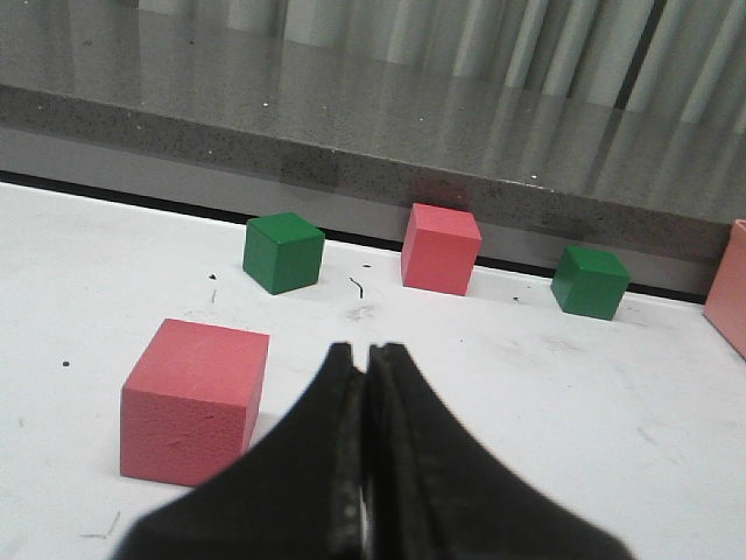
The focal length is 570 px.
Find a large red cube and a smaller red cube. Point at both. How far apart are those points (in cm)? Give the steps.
Large red cube: at (192, 390), depth ≈ 27.1 cm
Smaller red cube: at (444, 239), depth ≈ 50.3 cm
Difference across the image ≈ 16.7 cm
Depth difference = 50.3 - 27.1 = 23.2 cm
Straight-line distance = √(difference across the image² + depth difference²) = √(16.7² + 23.2²) = 28.6 cm
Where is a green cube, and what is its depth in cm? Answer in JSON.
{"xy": [283, 250], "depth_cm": 45.6}
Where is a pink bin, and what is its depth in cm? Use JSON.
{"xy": [726, 300], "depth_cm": 55.3}
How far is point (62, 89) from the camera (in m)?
0.54
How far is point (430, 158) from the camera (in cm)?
57.4
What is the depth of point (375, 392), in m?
0.11
